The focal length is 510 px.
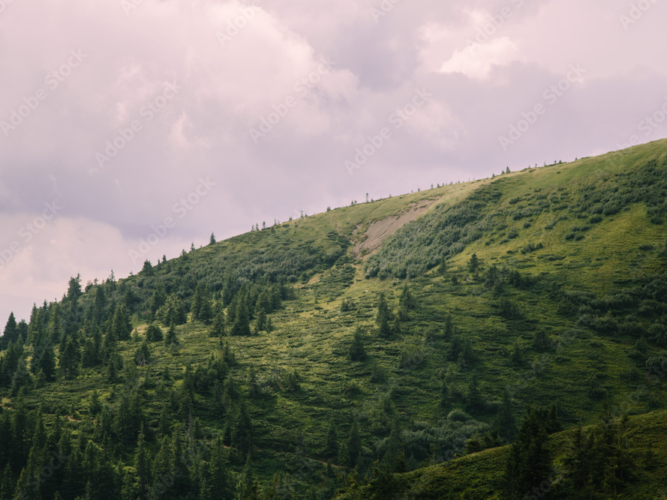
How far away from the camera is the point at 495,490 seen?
46.3 metres

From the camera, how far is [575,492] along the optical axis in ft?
140

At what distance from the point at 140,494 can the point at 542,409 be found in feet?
170

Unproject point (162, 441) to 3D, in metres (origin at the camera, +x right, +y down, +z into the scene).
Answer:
(-25.37, 28.46, 75.40)

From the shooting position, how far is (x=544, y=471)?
142ft

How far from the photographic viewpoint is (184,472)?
70.9 meters

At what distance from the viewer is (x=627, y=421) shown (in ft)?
166

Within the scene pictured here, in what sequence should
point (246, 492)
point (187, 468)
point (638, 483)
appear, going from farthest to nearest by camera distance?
point (187, 468), point (246, 492), point (638, 483)

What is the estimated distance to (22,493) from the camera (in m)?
63.2

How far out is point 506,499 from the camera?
43371mm

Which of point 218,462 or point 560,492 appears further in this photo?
point 218,462

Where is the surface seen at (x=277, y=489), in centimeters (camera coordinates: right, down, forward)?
(-744, 3218, 6812)

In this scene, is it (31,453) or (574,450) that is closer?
(574,450)

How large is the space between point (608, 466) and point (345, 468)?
42.3 m

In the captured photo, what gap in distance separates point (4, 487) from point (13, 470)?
11.2m

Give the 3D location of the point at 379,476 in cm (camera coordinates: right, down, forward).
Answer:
(452, 2231, 4999)

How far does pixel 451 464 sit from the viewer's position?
5288 centimetres

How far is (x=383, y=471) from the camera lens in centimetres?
4977

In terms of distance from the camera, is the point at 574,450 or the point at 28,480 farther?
the point at 28,480

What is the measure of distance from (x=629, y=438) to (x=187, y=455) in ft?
191

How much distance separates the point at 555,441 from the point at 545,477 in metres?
8.87

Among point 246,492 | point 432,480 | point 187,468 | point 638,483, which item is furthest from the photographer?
point 187,468

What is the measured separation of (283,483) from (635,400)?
55987mm
